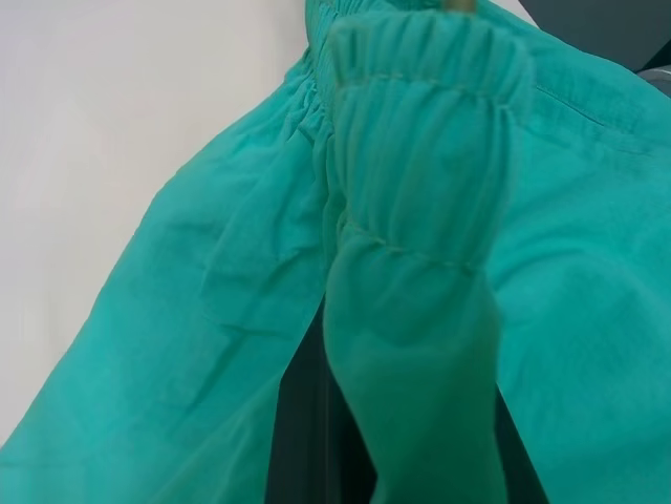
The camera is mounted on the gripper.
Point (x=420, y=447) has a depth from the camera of 6.8 centimeters.
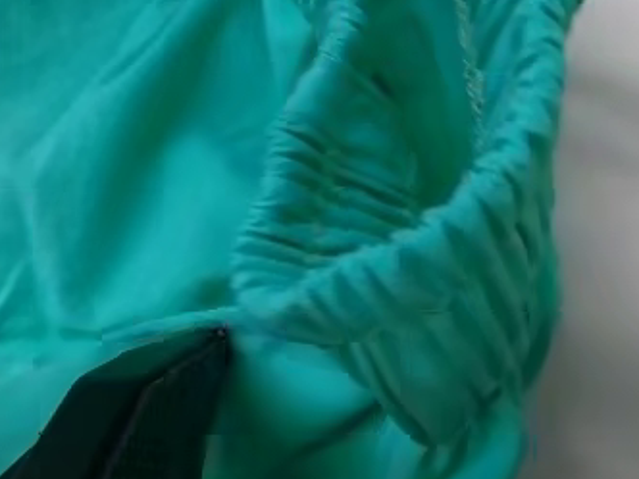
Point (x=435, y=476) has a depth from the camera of 7.9 centimeters.
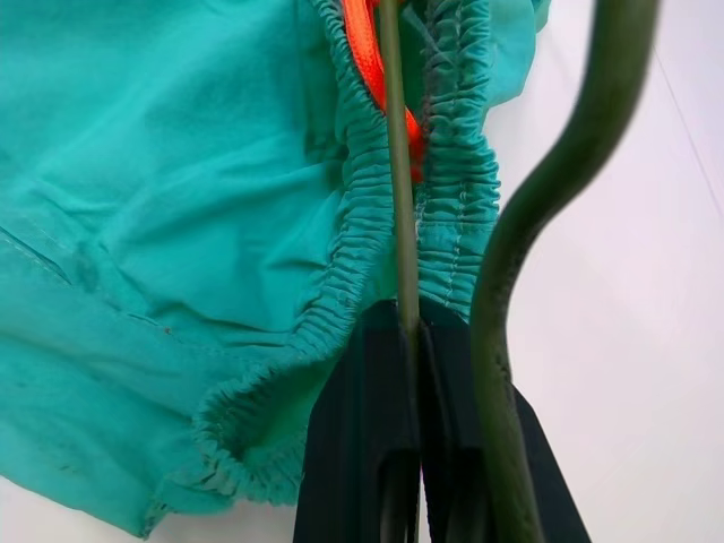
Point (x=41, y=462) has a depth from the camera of 10.5 centimeters.
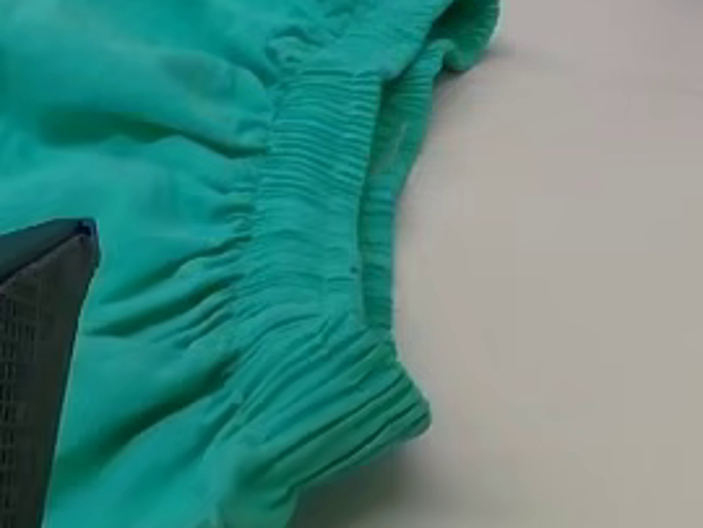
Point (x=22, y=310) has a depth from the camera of 8.4 centimeters.
